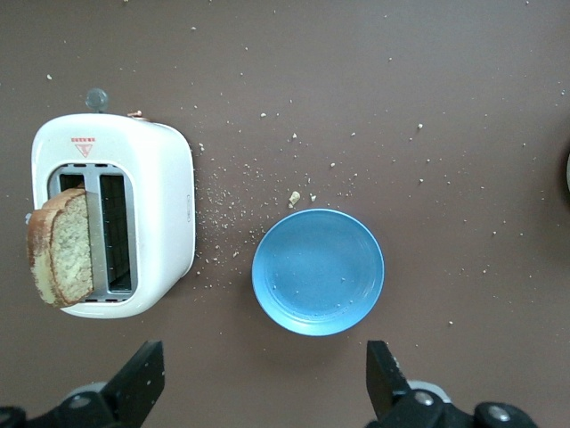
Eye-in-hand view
Query: Suppose the planner mirrors the frame horizontally. Which side, right or left, holds the toaster?
Result: right
Query: Rotating the image by a full turn, which half holds the toaster, right or left?
Result: left
